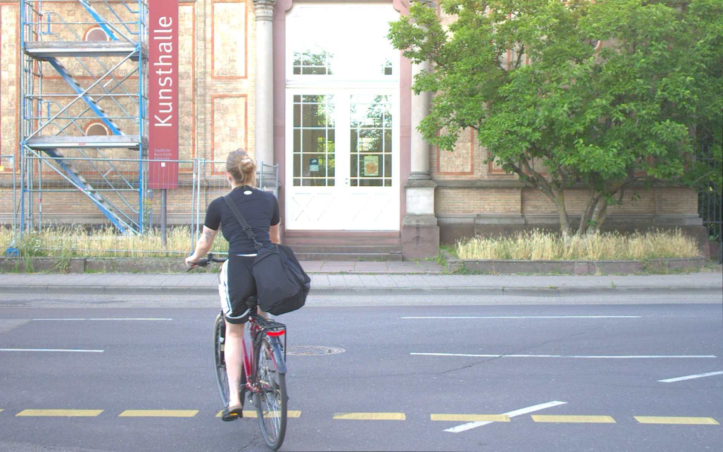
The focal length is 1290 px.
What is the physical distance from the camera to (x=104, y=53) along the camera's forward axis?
28.1 meters

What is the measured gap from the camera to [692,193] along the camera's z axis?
29.4m

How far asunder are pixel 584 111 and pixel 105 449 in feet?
60.7

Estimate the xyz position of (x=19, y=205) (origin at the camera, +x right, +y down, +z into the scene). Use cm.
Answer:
(-779, -37, 2960)

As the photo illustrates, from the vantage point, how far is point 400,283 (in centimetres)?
2348

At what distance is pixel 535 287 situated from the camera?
75.7 feet

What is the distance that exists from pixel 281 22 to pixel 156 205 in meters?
5.10

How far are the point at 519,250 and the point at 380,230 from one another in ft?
15.5

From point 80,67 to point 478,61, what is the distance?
9682 mm

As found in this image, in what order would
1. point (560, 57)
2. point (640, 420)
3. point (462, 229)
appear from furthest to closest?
point (462, 229), point (560, 57), point (640, 420)

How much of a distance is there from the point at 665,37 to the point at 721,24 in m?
2.65

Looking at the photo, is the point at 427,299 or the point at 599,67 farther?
the point at 599,67

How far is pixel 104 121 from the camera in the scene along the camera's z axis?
29.7 meters

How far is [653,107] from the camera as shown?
24.8 meters

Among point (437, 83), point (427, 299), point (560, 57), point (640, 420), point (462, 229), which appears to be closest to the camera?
point (640, 420)

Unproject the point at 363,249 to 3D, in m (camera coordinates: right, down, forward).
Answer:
(0.10, 0.63, 29.00)

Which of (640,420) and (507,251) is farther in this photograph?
(507,251)

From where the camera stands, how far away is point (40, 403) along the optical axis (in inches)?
369

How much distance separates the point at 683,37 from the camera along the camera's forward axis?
2454cm

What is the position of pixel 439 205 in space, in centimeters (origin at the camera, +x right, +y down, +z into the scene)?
(181, -35, 2906)

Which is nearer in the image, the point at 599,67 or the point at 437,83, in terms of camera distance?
the point at 437,83

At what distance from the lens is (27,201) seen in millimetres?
29618

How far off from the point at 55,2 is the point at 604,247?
44.8ft
